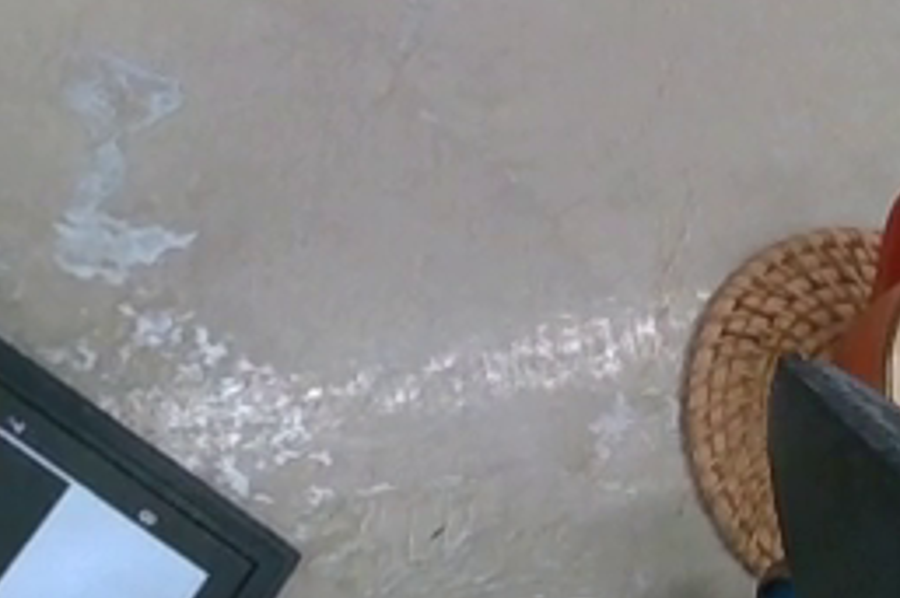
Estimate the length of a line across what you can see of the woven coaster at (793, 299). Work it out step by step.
True span: about 8.1 cm
Edge pixels: (712, 518), (807, 236)
Span in the image = sqrt((807 - 712)^2 + (518 - 236)^2) = 298 px
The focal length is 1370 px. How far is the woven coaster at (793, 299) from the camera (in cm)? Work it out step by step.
Distance = focal length * true span / span in the image = 1370 * 8.1 / 298 = 37.2 cm
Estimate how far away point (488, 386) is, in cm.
34.7
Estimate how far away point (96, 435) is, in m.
0.300
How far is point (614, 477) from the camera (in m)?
0.349
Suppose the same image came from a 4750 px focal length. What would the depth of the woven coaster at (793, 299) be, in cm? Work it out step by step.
Distance = focal length * true span / span in the image = 4750 * 8.1 / 298 = 129.1 cm
